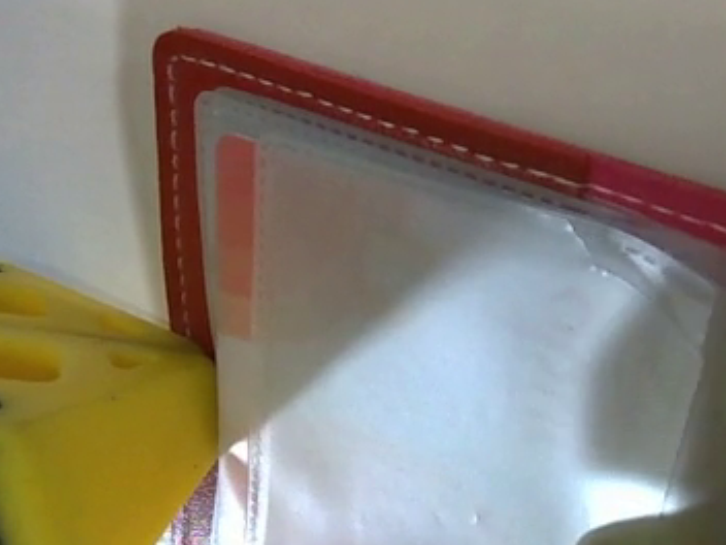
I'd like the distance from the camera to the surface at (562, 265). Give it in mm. Roughly 78 mm.
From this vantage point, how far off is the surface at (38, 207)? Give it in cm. Roughly 13.9 cm.
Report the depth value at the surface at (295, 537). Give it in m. Roughly 0.114 m.
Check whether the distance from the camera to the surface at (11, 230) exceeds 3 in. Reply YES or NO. YES.
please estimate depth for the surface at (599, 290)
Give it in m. Roughly 0.076 m.
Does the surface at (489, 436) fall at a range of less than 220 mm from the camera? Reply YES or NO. YES.
